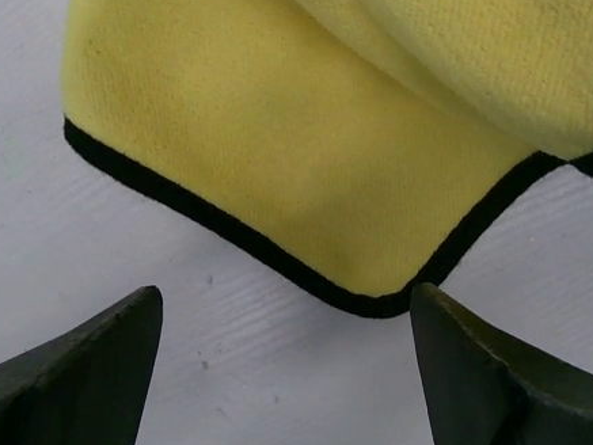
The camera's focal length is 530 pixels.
Taking point (307, 137) as the reference, how far behind it is point (261, 383) in depth?
3.9 cm
What's the spatial distance between point (527, 38) and point (54, 376)?
11.9 cm
Camera-to-point (97, 87) range?
17.5 cm
point (466, 440) vs point (356, 182), which is further away
point (356, 182)
distance point (466, 440) and point (261, 383)
12.6 cm
Work out how far point (54, 376) is from the camera's viewpoint.
8.7 cm
